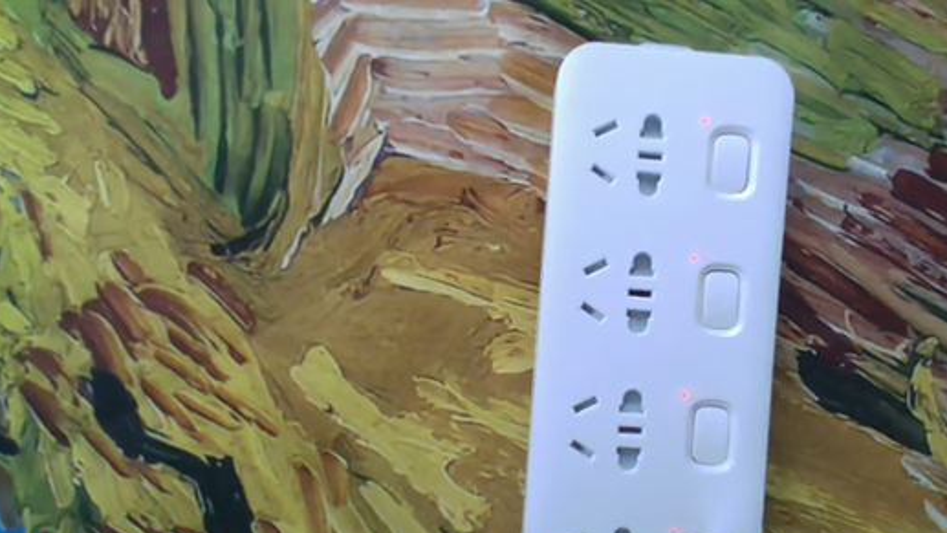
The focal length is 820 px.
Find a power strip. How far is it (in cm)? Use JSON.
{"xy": [673, 121], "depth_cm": 25.0}
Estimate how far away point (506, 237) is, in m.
0.274
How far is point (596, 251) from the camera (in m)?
0.249
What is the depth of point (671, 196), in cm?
25.0
